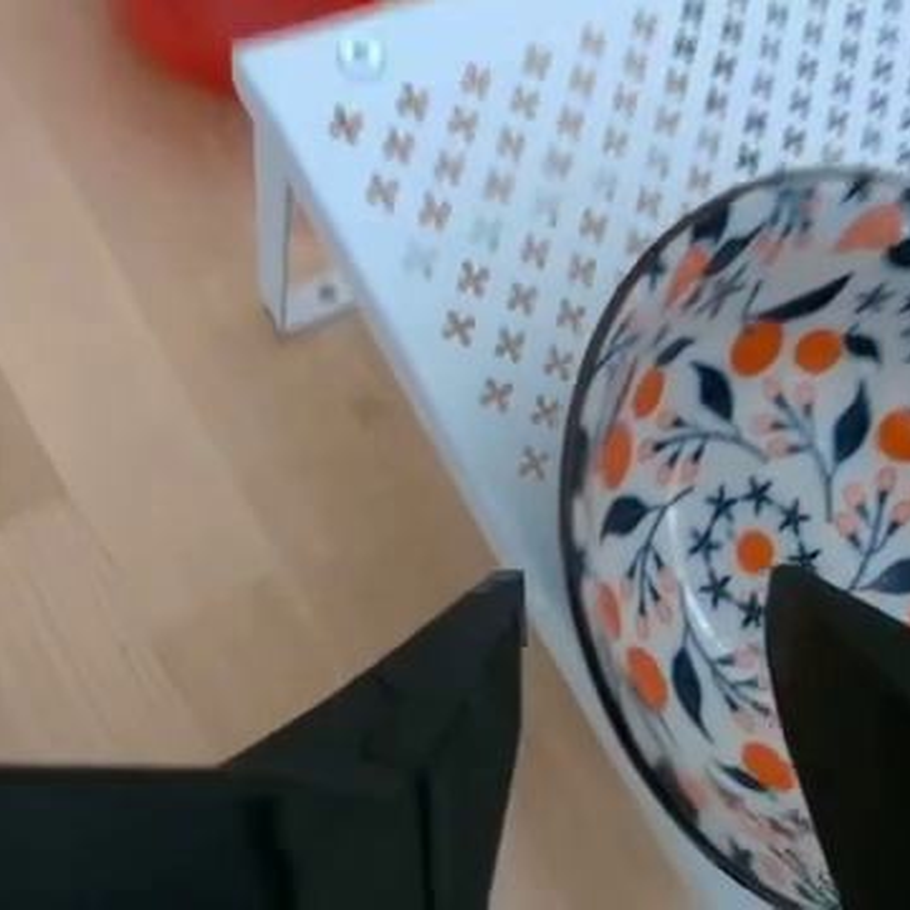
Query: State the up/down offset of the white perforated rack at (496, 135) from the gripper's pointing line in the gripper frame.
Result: Up: 5.9 cm
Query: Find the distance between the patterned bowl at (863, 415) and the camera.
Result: About 16.5 cm
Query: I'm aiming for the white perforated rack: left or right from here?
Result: Left
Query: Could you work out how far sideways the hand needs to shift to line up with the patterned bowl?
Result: Right: 5.0 cm
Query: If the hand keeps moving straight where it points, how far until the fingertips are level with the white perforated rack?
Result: About 9.6 cm
